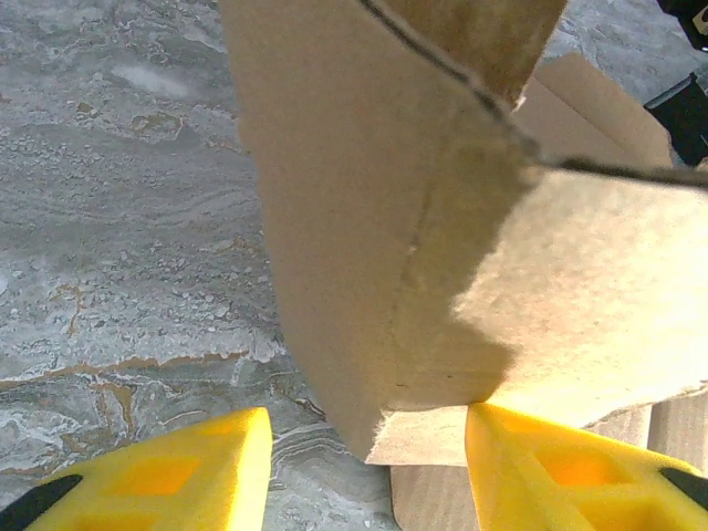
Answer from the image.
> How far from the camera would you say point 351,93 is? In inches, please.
Roughly 2.0 inches.
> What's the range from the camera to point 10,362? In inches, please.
About 6.0 inches.
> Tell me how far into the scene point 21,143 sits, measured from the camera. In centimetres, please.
About 17.7 centimetres.
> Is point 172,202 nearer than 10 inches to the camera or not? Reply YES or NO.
YES
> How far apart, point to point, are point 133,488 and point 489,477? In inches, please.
About 2.3 inches, straight-line.
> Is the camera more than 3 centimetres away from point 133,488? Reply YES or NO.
YES
